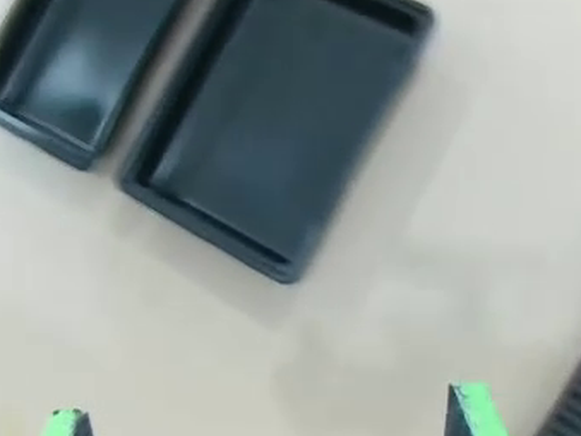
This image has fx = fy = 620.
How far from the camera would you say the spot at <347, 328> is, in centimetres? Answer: 37.4 cm.
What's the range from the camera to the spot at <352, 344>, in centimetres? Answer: 37.2 cm.
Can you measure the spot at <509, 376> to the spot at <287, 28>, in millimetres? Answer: 266 mm.
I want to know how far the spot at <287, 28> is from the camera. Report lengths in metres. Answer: 0.409 m.
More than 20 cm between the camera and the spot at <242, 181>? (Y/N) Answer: Y.
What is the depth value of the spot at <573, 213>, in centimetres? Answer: 35.0 cm.
